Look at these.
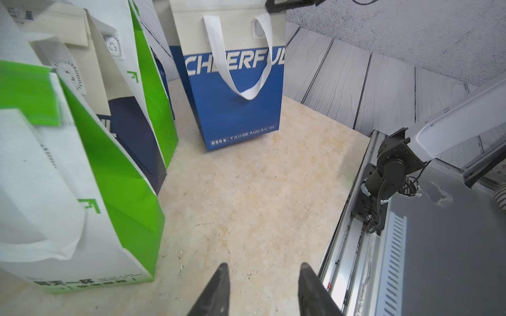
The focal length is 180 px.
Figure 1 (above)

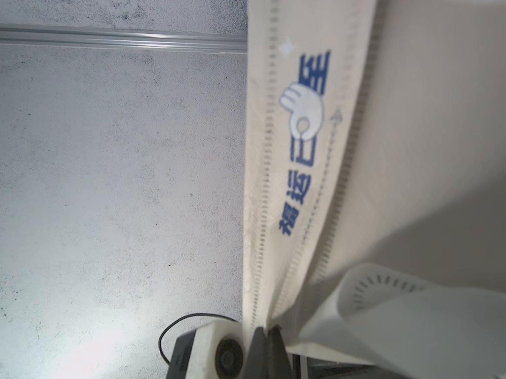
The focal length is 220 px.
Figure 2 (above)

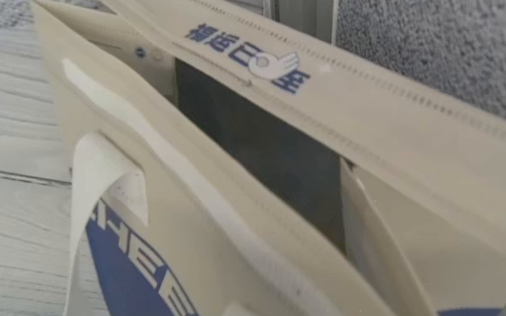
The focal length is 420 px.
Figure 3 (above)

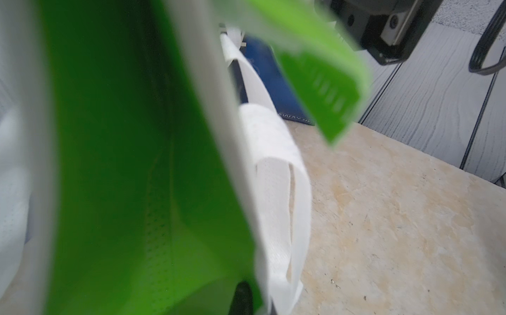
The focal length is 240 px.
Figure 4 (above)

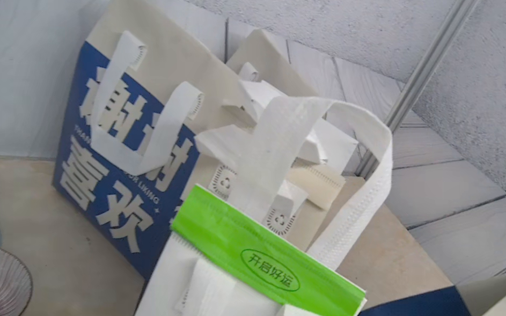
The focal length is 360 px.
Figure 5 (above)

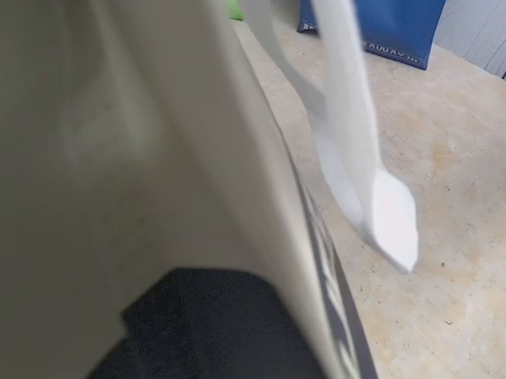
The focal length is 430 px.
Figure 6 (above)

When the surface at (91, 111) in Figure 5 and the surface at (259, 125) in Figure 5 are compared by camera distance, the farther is the surface at (91, 111) in Figure 5.
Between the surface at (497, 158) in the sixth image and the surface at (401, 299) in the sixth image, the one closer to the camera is the surface at (401, 299) in the sixth image.
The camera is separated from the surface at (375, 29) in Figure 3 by 21.2 centimeters.
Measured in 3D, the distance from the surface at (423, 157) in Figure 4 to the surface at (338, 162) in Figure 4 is 20.8 centimeters.
